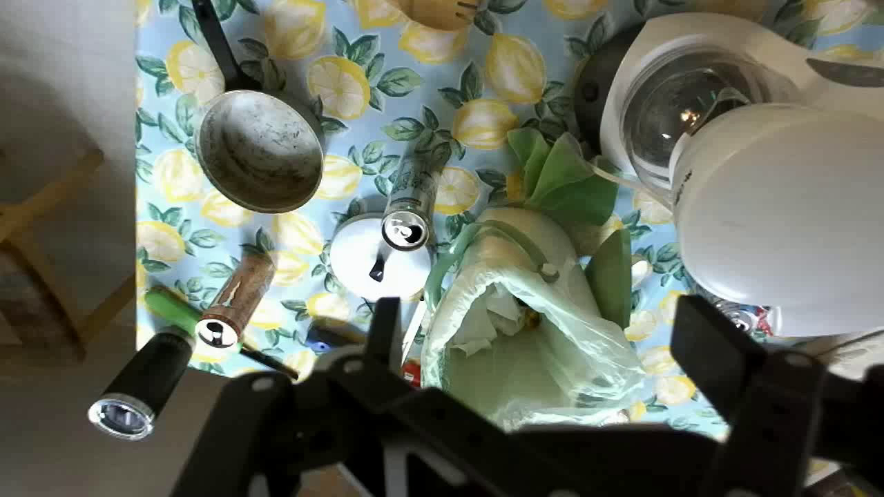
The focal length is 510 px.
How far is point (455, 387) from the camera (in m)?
0.67
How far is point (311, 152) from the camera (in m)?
0.68
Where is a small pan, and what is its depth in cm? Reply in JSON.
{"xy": [261, 152], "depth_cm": 68.2}
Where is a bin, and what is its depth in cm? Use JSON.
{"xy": [569, 277], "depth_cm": 58.4}
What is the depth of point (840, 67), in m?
0.44
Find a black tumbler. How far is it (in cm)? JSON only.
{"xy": [141, 386], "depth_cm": 78.2}
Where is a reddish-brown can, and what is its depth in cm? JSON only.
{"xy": [239, 297], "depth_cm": 69.6}
